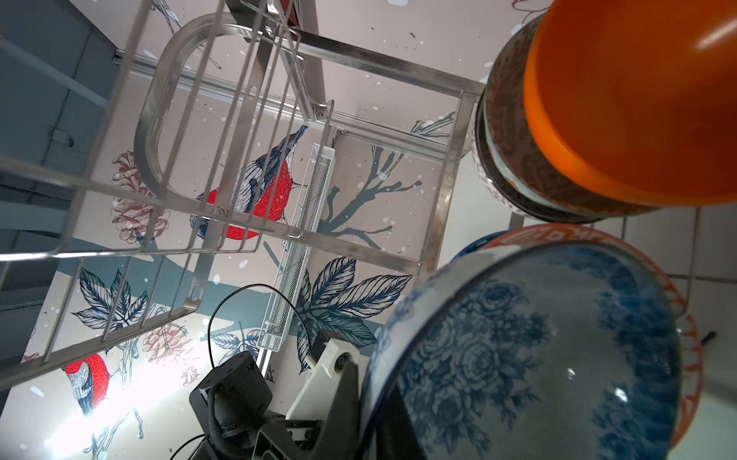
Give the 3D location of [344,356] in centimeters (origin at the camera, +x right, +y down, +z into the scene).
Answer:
(-2.4, 13.0, 27.4)

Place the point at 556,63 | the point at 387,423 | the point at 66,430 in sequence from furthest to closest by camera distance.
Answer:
the point at 66,430, the point at 556,63, the point at 387,423

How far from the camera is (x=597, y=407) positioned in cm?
11.5

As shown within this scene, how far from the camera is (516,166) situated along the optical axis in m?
0.142

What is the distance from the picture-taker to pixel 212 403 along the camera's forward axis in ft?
0.895

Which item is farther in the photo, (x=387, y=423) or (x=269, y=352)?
(x=269, y=352)

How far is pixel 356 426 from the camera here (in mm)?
68

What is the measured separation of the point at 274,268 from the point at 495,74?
65.5 cm

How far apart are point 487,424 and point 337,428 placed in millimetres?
95

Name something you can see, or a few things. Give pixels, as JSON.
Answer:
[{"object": "floral bowl", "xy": [519, 358]}]

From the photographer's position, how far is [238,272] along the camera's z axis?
0.682m

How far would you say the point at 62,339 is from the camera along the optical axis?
25.26 inches

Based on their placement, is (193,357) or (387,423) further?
(193,357)

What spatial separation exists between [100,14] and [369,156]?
2.159 ft

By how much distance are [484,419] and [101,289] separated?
2.977 feet

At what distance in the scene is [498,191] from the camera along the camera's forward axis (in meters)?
0.169

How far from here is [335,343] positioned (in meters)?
0.272

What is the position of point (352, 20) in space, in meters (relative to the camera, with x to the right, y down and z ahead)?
(-0.024, -0.315, 0.422)
